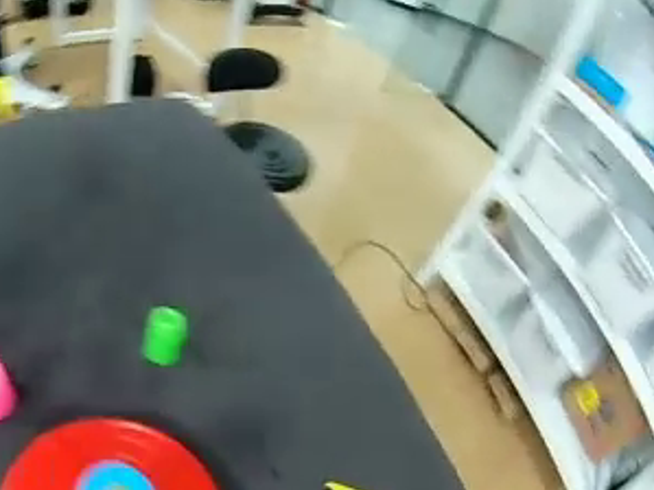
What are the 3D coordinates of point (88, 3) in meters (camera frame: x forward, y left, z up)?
(2.426, 1.346, 1.650)

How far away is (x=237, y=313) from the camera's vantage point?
17.57 inches

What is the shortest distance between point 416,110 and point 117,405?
2927 mm

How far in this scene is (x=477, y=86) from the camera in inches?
125.60

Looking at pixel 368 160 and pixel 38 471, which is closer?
pixel 38 471

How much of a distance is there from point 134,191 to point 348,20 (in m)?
3.832

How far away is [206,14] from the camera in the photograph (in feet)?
9.517

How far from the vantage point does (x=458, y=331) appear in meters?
1.648

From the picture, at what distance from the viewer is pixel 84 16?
2421 millimetres

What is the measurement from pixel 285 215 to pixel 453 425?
114.4 cm

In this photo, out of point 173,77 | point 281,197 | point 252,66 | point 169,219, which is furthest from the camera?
point 173,77

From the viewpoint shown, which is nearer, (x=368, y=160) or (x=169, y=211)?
(x=169, y=211)

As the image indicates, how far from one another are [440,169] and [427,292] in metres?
0.983

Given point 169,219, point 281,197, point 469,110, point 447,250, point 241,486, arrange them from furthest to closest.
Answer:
point 469,110, point 281,197, point 447,250, point 169,219, point 241,486

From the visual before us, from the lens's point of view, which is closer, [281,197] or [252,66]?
[252,66]

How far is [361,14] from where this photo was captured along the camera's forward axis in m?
3.688

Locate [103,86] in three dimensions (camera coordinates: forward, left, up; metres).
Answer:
(1.975, 1.005, 0.815)

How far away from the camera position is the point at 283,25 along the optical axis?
3285 mm

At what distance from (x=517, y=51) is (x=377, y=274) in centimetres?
231.1

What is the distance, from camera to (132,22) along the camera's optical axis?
4.736ft

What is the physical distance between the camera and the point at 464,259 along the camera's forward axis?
1.665 m

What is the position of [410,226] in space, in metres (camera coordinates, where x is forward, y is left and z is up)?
(1.997, -0.365, 0.088)

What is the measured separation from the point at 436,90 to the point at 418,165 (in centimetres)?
135.6
